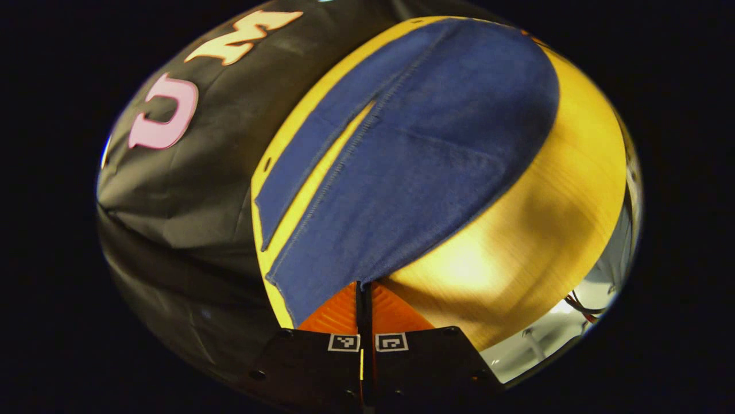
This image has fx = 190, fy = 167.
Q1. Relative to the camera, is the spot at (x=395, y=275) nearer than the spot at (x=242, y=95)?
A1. Yes

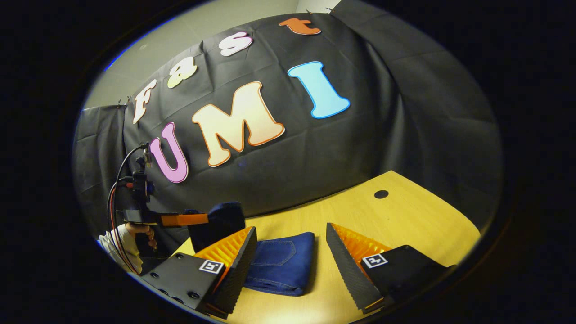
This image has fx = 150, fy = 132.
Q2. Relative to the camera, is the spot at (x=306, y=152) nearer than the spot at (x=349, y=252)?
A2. No

